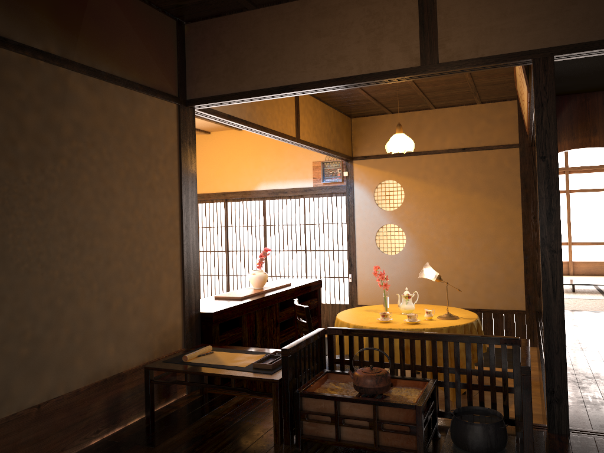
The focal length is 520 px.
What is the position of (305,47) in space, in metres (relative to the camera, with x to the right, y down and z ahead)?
(0.02, -1.05, 3.36)

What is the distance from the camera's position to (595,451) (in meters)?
2.54

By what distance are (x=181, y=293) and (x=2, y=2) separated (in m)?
2.02

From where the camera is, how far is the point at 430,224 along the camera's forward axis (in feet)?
22.5

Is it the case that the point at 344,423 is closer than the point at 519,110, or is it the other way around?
the point at 344,423

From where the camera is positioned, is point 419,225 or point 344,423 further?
point 419,225

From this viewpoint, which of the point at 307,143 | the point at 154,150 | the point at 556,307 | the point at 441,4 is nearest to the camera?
the point at 556,307

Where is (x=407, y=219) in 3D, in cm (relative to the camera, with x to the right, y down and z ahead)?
(141, 10, 698)

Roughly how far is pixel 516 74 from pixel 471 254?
251 centimetres

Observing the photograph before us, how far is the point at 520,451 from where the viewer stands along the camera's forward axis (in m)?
2.56

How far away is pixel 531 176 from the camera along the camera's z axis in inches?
251

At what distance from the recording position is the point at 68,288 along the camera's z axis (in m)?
2.72

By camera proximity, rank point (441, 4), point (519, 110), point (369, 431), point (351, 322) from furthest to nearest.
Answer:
point (519, 110) → point (351, 322) → point (441, 4) → point (369, 431)

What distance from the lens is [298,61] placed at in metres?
3.38

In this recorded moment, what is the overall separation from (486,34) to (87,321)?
107 inches

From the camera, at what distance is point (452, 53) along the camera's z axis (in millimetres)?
2999

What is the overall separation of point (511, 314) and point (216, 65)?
484cm

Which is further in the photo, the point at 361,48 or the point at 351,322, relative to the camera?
the point at 351,322

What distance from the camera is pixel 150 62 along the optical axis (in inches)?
133

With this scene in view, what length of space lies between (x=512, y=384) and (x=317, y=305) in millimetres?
2056

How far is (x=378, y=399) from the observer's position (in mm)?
2631

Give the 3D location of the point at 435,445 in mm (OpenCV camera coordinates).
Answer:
(679, 1191, 2657)

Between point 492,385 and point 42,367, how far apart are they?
234cm
